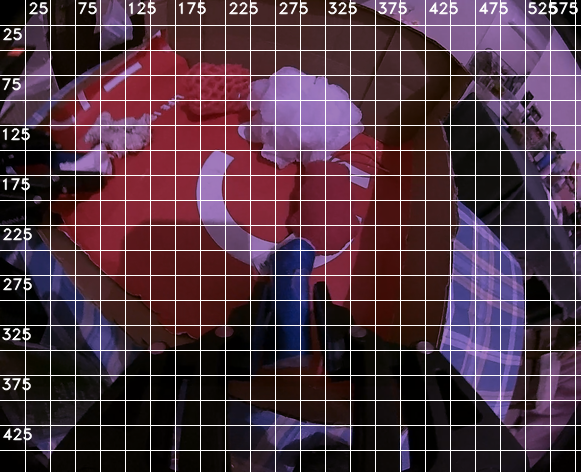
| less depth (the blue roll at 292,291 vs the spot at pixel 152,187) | blue roll at 292,291 |
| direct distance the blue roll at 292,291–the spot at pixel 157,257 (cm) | 10 |
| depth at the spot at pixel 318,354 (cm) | 13 |
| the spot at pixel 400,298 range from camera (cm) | 12 |
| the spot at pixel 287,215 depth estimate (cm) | 17 |
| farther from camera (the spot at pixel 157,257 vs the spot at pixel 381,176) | spot at pixel 381,176 |
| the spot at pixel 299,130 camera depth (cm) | 15 |
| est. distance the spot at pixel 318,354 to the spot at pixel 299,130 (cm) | 15 |
